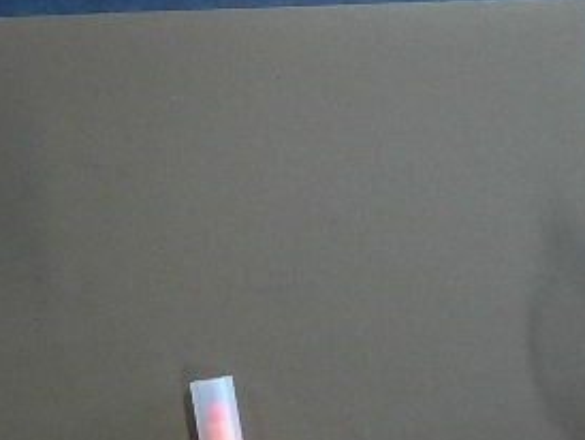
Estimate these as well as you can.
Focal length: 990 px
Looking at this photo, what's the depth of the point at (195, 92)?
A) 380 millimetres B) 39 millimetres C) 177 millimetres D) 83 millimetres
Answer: A
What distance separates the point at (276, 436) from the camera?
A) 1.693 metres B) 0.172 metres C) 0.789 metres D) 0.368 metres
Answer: D
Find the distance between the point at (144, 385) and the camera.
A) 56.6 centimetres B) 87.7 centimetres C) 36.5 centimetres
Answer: C
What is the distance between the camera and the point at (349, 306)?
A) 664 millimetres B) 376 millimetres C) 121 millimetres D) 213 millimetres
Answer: B
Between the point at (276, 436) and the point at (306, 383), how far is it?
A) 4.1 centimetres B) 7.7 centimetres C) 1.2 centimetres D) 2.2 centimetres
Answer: D
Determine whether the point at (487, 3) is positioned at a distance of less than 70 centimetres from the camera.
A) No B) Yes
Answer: B
